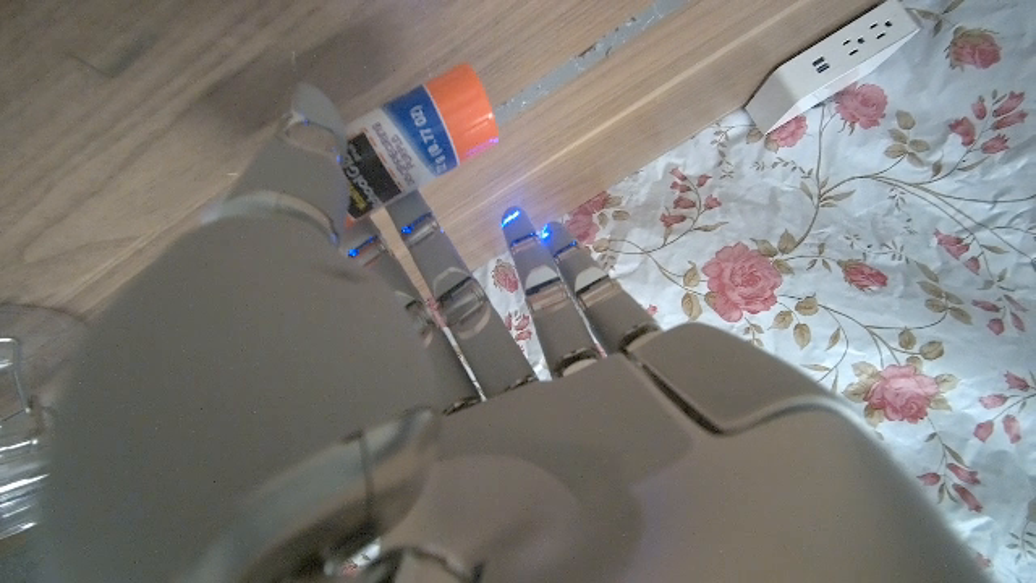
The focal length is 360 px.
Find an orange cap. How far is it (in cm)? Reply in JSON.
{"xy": [455, 88], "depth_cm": 12.1}
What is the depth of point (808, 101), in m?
0.407
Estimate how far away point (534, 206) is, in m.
0.406
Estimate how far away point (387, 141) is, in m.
0.120
